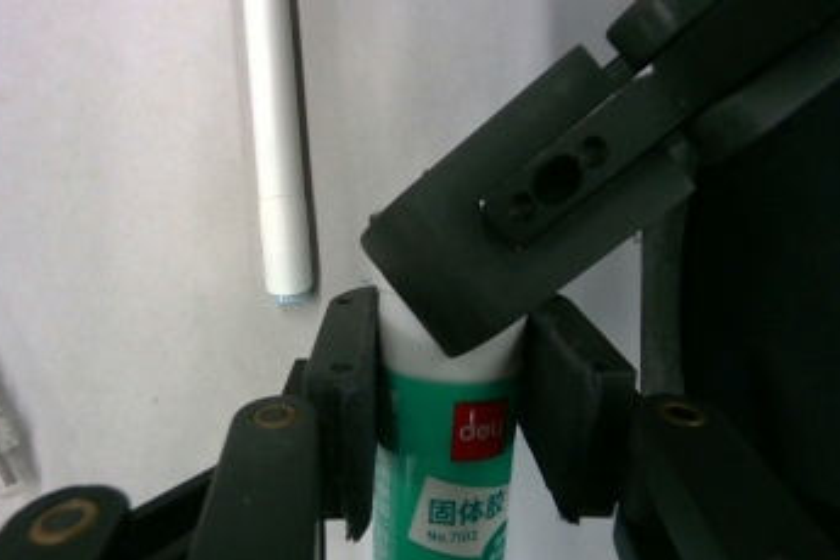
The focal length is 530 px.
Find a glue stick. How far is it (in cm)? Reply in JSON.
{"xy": [446, 451], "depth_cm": 8.5}
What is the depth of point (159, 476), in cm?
14.4
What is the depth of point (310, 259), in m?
0.147
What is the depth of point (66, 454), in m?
0.141
